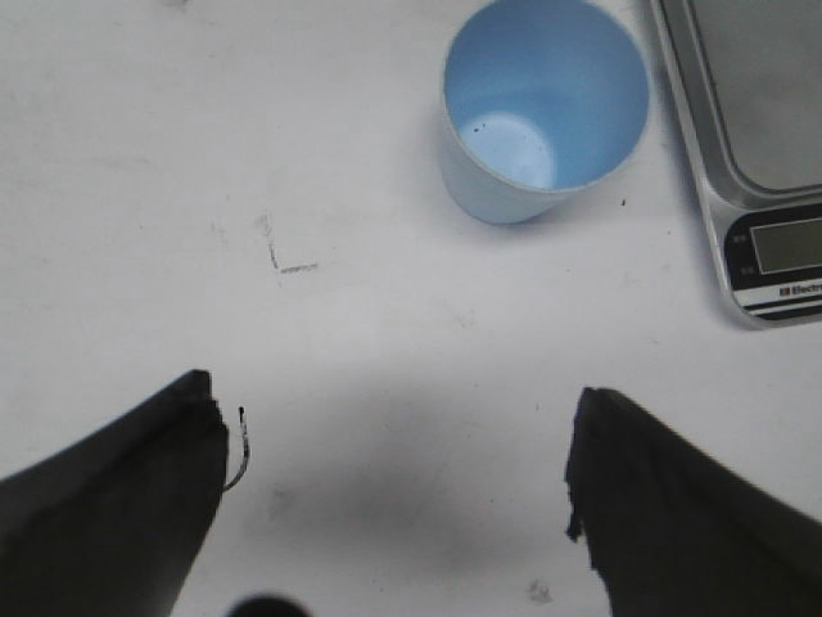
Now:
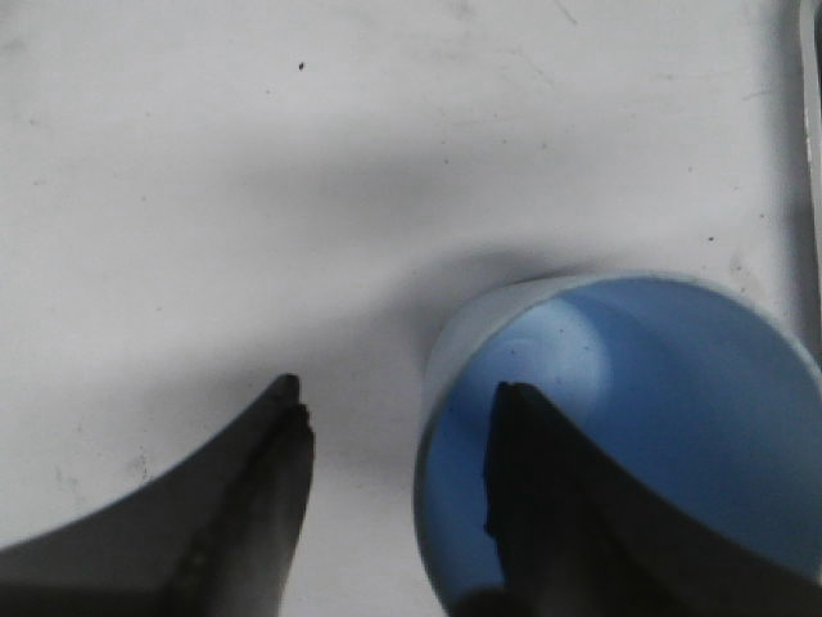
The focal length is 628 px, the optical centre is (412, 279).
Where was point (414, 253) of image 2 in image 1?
[430, 98]
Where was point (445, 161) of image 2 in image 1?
[446, 46]
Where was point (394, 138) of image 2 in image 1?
[416, 34]
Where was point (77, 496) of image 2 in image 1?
[223, 241]
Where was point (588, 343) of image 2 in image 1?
[540, 145]
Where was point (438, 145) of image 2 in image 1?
[441, 38]
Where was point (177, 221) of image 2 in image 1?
[289, 80]
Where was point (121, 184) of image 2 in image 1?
[257, 59]
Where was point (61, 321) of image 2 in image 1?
[219, 136]
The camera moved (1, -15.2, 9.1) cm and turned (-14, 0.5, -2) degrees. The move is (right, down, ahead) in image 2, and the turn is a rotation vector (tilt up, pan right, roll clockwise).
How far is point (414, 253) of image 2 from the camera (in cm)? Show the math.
In image 1: (430, 98)
Lens distortion: small
Corrected for the turn = (430, 98) rotated by (14, -0.5, 2) degrees = (436, -84)
Parallax in y = -84 - 253 = -337 px
Pixels from centre = -84 - 279 = -363 px
Depth = (focal length * move down - pixels from centre * move ahead) / parallax = (628 * (-15.2) - (-363) * 9.1) / (-337) = (-9545.6 - (-3303.3)) / (-337) = -6242.3 / (-337) = 18.5 cm
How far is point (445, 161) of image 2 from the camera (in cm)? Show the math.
In image 1: (446, 46)
Lens distortion: small
Corrected for the turn = (446, 46) rotated by (14, -0.5, 2) degrees = (457, -149)
Parallax in y = -149 - 161 = -310 px
Pixels from centre = -149 - 279 = -428 px
Depth = (focal length * move down - pixels from centre * move ahead) / parallax = (628 * (-15.2) - (-428) * 9.1) / (-310) = (-9545.6 - (-3894.8)) / (-310) = -5650.8 / (-310) = 18.2 cm
